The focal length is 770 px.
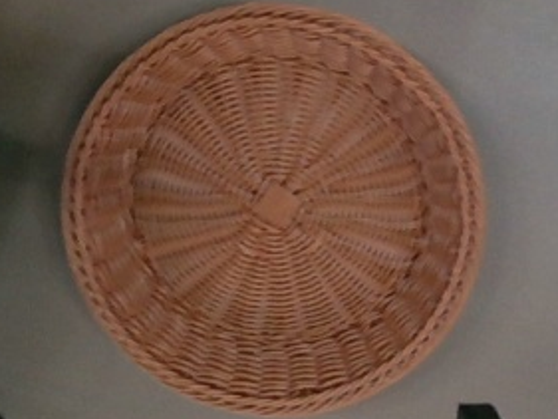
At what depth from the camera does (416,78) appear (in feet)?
1.650

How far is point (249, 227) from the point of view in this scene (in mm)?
580

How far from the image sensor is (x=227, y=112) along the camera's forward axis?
0.563 meters

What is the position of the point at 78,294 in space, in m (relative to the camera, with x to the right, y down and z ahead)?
(-0.155, 0.065, 0.623)

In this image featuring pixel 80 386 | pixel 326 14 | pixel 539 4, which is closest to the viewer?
pixel 326 14

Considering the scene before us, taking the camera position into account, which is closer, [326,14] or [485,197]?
[326,14]

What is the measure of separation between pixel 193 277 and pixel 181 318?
0.107ft

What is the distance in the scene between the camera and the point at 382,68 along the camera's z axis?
1.680 feet

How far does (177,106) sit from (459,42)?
21.1 cm

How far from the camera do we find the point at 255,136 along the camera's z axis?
56.4cm

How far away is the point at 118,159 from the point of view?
0.566 meters

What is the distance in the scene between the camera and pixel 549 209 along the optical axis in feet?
1.875

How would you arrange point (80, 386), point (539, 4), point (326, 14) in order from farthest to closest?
1. point (80, 386)
2. point (539, 4)
3. point (326, 14)

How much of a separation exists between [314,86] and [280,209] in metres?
0.094

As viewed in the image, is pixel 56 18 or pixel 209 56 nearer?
pixel 209 56

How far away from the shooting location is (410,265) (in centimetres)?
57.3

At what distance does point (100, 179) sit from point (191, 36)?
125 millimetres

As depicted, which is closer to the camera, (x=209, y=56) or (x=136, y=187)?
(x=209, y=56)

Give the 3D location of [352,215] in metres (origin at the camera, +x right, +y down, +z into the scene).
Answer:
(0.055, 0.004, 0.570)

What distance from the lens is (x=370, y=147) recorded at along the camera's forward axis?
556 millimetres

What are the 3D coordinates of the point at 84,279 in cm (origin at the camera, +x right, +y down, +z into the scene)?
(-13.6, 4.8, 56.2)

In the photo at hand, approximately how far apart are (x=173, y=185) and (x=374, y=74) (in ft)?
0.559

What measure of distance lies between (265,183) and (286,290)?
0.084m
